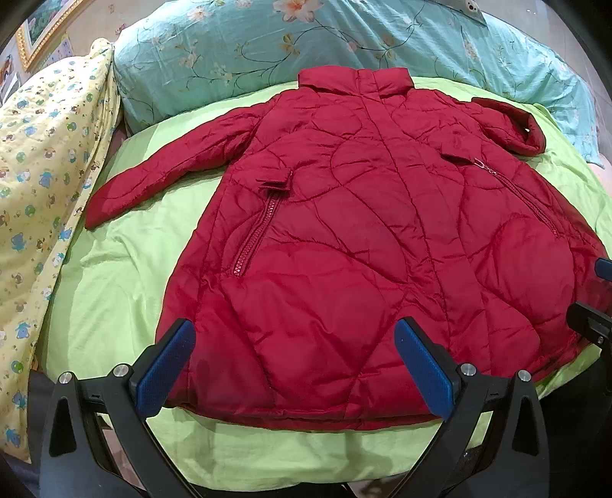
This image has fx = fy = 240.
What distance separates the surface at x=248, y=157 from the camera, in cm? About 32.4 centimeters
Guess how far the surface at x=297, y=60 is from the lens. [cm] About 45.3 centimeters
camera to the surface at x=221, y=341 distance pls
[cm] About 14.8 centimeters
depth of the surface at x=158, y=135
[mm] About 506 millimeters
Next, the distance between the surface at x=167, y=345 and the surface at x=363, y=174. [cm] About 26.1 centimeters
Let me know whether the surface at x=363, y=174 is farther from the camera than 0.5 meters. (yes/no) No
